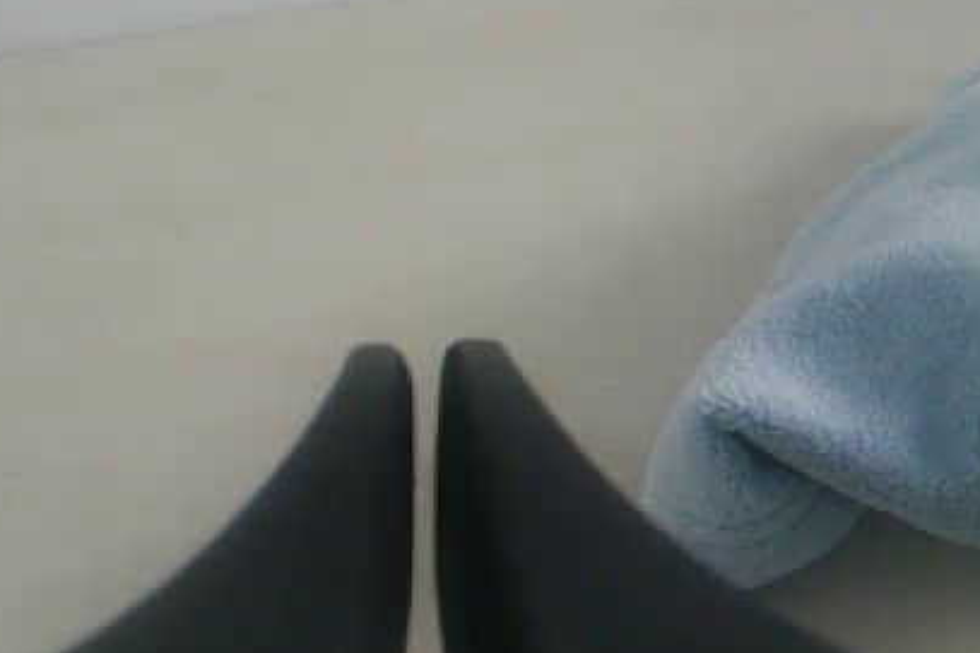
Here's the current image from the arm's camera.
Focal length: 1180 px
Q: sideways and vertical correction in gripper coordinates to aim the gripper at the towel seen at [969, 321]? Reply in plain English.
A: The alignment correction needed for the towel seen at [969, 321] in the gripper frame is 4.9 inches right and 2.3 inches down.
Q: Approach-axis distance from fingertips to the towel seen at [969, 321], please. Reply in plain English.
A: The remaining forward travel before the fingers are even with the towel seen at [969, 321] is 5.6 inches.
